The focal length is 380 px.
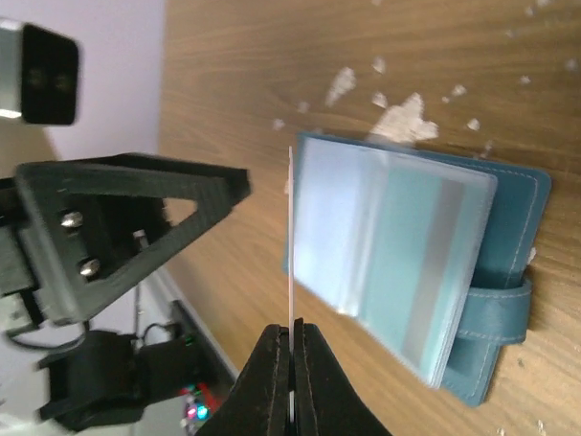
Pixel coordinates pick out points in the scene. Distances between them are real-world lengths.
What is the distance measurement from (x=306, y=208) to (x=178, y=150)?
314 mm

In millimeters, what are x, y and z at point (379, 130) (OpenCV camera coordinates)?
(49, -48, 208)

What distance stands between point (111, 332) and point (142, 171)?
29.9 centimetres

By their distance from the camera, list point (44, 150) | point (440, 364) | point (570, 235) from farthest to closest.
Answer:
point (44, 150), point (440, 364), point (570, 235)

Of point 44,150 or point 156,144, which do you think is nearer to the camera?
point 44,150

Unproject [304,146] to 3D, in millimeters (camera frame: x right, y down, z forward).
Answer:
(10, -48, 250)

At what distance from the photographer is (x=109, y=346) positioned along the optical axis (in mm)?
372

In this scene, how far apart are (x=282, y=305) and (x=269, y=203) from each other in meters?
0.08

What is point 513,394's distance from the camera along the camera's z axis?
15.2cm

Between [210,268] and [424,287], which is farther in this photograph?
[210,268]

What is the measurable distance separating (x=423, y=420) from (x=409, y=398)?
1.2cm

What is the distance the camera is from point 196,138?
1.452 feet

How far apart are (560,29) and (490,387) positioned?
0.473 feet

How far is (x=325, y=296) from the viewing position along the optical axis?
232 mm

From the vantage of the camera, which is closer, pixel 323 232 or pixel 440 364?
pixel 440 364

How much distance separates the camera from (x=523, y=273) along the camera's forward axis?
145mm

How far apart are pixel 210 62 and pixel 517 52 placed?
32.8 cm

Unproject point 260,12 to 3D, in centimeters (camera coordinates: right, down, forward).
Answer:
(-2.5, -17.2, 31.1)

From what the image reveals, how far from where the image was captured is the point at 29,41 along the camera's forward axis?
157 mm

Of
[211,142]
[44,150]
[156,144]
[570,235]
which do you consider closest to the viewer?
[570,235]

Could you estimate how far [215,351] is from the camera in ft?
1.35

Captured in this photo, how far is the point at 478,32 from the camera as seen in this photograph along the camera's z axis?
0.16m

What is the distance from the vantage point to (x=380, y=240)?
0.630 ft
